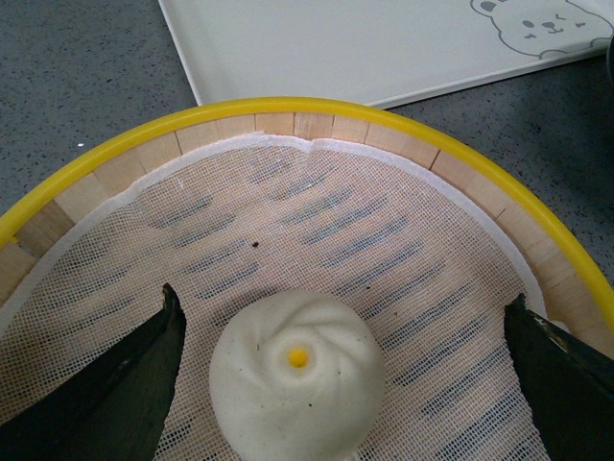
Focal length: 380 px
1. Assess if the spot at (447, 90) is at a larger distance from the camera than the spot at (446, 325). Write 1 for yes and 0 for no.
1
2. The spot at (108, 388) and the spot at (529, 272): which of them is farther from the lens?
the spot at (529, 272)
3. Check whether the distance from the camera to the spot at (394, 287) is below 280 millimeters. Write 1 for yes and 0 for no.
1
